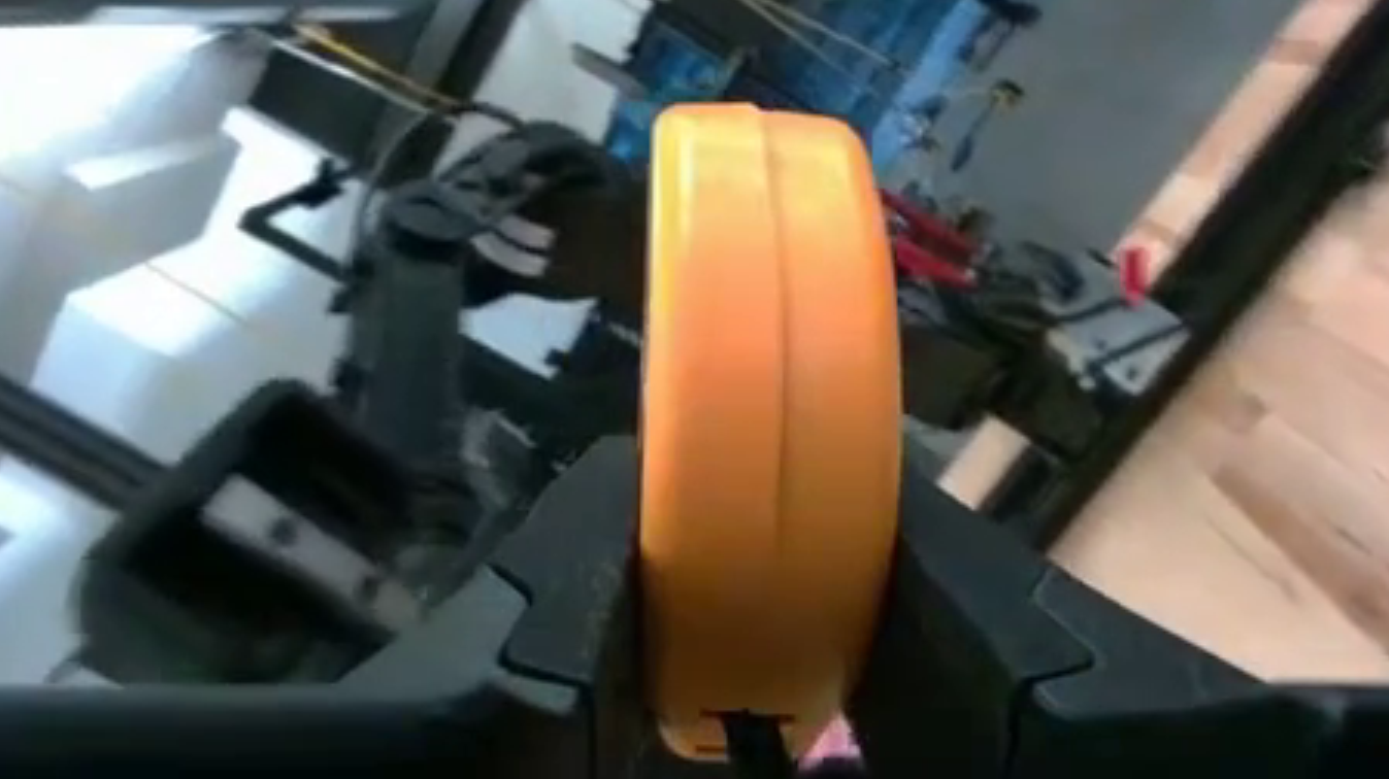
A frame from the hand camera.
(1) Tell me how wide the round yellow tape measure is. Answer in a sentence.
Solution: A grasp on the round yellow tape measure requires a jaw opening of about 0.8 in.
(2) How much distance separates the camera from the round yellow tape measure? Answer in a sentence.
Solution: The scene depth at the round yellow tape measure is 3.2 in.
